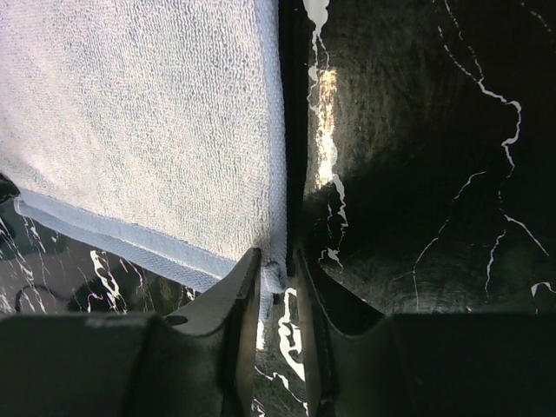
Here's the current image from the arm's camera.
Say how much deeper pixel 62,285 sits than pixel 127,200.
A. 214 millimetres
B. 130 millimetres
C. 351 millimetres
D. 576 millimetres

B.

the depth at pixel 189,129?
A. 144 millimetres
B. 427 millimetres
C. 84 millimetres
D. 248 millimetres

A.

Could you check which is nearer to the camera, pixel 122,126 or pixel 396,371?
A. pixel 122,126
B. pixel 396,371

B.

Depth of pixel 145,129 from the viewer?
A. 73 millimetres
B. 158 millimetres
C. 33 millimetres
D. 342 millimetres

B.

